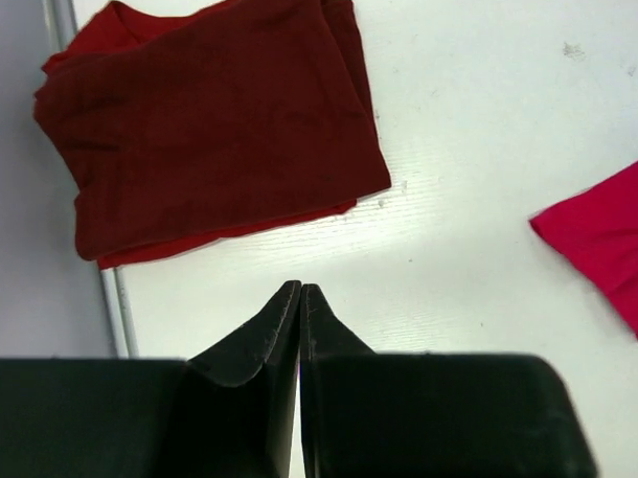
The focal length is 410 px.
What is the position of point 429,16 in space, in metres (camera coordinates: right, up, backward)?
(0.108, 0.217, -0.398)

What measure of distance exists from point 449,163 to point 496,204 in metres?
0.060

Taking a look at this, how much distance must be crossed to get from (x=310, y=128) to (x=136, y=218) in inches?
6.75

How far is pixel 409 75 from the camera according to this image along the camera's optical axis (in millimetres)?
400

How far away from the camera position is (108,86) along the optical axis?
1.173 ft

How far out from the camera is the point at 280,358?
8.7 centimetres

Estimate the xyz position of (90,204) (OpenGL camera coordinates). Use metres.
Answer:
(-0.202, 0.031, -0.359)

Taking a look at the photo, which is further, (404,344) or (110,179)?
(404,344)

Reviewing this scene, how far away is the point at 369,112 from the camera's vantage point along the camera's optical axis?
1.309 feet

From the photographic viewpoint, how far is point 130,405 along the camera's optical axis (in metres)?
0.031

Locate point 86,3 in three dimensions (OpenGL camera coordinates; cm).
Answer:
(-24.6, 24.9, -42.9)

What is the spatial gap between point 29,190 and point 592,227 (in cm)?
54.1

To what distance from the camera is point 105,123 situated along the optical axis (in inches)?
14.45

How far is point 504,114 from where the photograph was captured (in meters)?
0.393

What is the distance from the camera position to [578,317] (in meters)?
0.389

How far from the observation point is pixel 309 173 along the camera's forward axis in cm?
36.1

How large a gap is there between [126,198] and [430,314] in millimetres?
304

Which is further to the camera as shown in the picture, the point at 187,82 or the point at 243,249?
the point at 243,249

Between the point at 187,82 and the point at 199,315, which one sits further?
the point at 199,315

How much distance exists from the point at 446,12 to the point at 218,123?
0.246m

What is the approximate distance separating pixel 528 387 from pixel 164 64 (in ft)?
1.339
